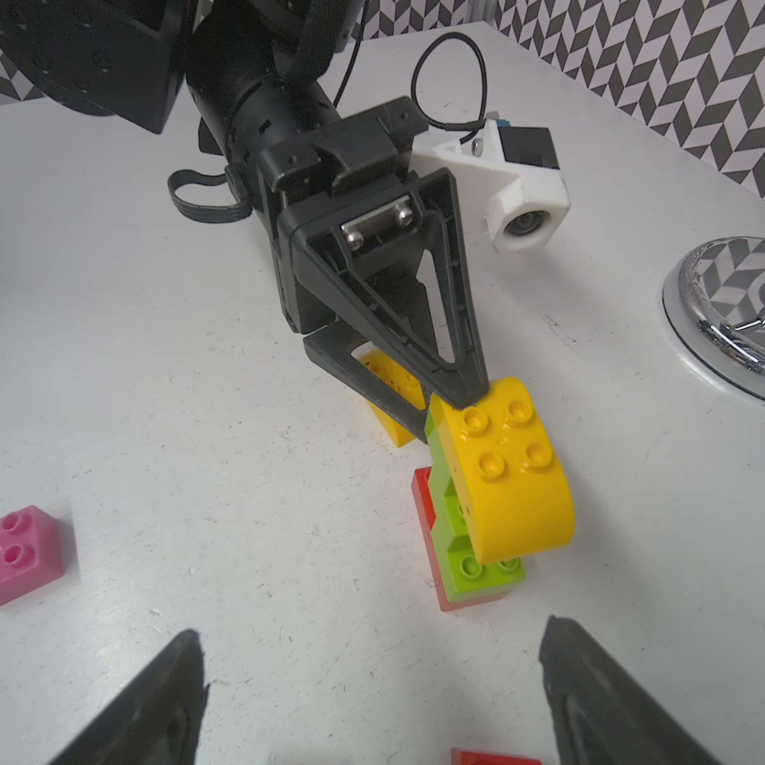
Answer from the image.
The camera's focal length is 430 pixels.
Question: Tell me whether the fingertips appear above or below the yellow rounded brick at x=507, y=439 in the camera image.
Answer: below

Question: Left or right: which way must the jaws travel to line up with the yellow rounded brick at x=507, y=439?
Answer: right

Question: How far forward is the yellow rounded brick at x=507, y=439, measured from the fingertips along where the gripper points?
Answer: 6.4 centimetres

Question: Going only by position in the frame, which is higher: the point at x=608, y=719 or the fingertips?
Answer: the fingertips

